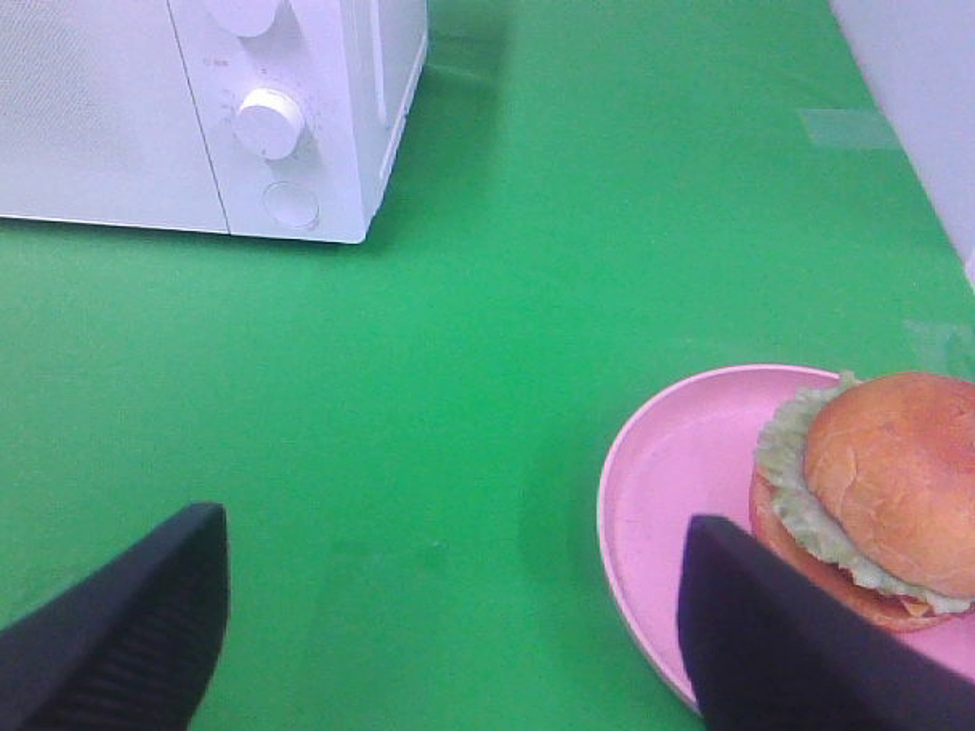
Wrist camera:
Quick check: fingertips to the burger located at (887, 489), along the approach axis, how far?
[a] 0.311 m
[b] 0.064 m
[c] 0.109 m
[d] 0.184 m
[d] 0.184 m
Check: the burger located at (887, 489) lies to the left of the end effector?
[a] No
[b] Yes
[a] No
